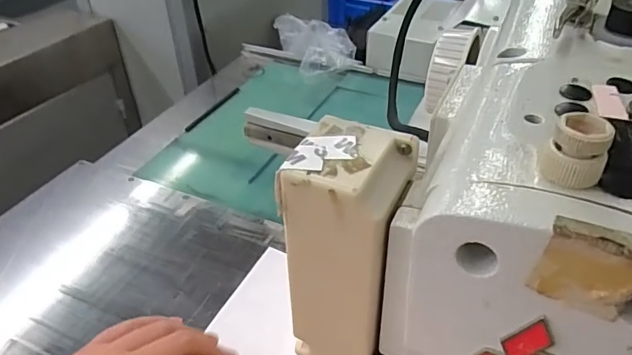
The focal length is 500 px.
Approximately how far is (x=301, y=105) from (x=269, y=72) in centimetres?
11.8

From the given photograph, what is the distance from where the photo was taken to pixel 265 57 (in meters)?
0.85

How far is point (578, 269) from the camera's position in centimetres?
15.0

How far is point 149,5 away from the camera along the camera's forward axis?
1087 millimetres

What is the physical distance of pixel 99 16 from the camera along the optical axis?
1.04 metres

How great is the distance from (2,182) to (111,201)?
0.50 meters

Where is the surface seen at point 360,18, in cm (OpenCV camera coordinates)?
(7.9, -28.0, 87.1)

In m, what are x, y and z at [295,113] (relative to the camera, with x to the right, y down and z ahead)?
(-0.029, -0.092, 0.712)

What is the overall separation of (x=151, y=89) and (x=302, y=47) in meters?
0.47

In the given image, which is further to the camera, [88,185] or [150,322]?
[88,185]

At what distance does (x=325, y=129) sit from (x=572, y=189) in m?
0.10

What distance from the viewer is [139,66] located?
1091mm

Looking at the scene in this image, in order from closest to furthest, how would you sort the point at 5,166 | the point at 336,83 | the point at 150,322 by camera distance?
1. the point at 150,322
2. the point at 336,83
3. the point at 5,166

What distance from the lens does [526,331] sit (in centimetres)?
17.1

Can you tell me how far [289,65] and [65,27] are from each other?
20.84 inches

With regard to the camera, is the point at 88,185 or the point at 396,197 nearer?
the point at 396,197

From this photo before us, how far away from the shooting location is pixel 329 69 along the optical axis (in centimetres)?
75.6

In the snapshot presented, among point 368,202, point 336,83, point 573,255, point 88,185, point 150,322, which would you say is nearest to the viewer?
point 573,255

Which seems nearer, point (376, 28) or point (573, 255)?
point (573, 255)

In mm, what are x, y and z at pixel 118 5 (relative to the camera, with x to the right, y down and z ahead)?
(-416, -363, 1055)

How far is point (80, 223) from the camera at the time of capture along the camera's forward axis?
585mm

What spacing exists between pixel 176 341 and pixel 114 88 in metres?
0.88

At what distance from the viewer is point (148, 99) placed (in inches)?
44.40
